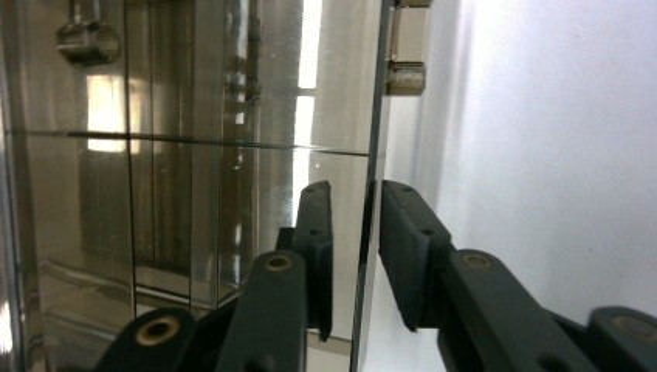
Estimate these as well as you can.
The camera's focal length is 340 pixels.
does the point at x=276, y=31 sit closer to the lens than the point at x=603, y=303 does
=> No.
does the point at x=333, y=171 sit closer to the lens than the point at x=499, y=62 does
=> No.
camera to the point at x=17, y=70 distance pls
I need it in inches. Reply in plain English.
=> It's about 3.1 inches away.
Tell me the distance between the point at x=276, y=31 and the point at x=17, y=70. I need it in inches. Reply in plain English.
=> They're about 4.2 inches apart.
Measure how far the point at x=19, y=103 and the point at x=603, y=303 are from each other. I need it in inches. Reply in plain English.
=> approx 7.6 inches
Measure the straight-line distance from the point at x=333, y=171 to the point at x=30, y=98. I need it in inches. Reply in plain English.
=> Close to 4.3 inches.
